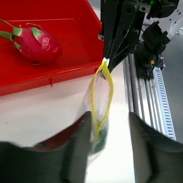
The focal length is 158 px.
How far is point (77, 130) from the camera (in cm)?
9.6
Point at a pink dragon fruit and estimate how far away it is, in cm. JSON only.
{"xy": [38, 38], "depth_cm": 38.9}
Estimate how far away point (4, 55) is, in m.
0.434
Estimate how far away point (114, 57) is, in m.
0.271
